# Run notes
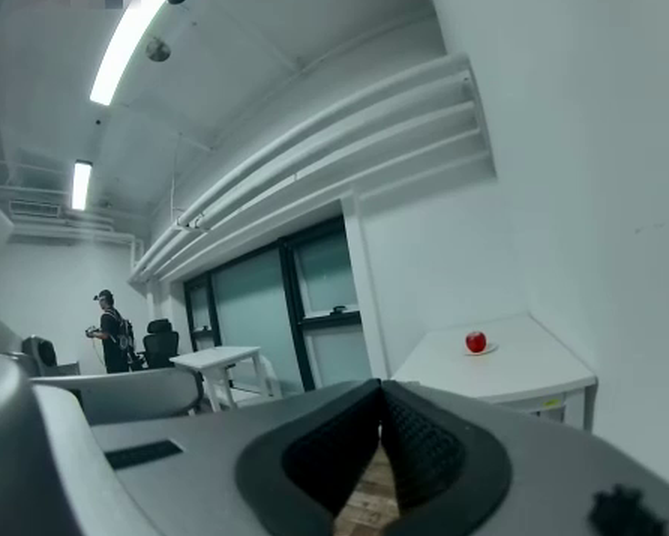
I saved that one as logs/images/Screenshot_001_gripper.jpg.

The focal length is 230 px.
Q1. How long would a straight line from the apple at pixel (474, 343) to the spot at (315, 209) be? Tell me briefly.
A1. roughly 4.9 ft

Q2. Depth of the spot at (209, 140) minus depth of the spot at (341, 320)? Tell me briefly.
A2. Roughly 2.3 ft.

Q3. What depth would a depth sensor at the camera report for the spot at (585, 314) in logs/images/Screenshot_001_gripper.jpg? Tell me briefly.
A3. Looks like 1.1 ft.

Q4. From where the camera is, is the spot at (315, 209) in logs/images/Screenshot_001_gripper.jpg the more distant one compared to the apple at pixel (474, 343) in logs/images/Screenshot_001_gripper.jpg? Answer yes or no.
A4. Yes.

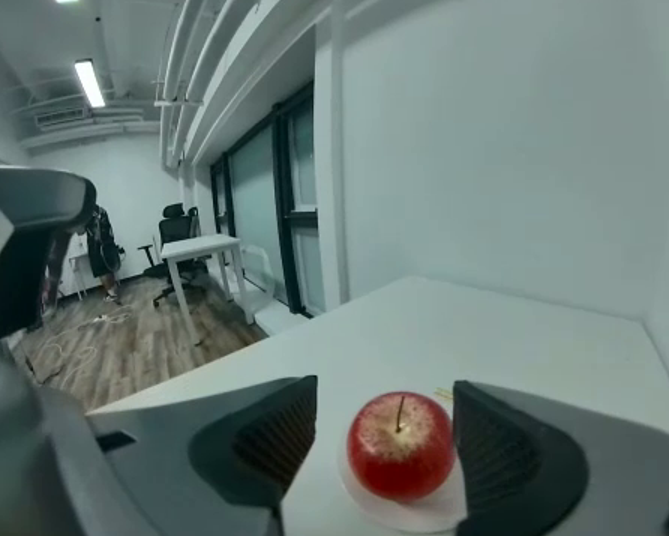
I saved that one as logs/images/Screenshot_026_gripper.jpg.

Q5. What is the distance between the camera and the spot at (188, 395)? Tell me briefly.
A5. 0.9 ft.

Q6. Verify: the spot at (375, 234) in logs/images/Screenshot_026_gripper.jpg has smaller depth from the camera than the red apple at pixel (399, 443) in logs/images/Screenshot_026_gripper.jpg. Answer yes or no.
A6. No.

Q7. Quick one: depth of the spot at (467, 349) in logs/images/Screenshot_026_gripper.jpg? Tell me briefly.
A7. Its depth is about 1.0 ft.

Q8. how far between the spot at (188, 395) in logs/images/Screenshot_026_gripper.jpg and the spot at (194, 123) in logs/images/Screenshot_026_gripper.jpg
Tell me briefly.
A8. Roughly 9.9 ft.

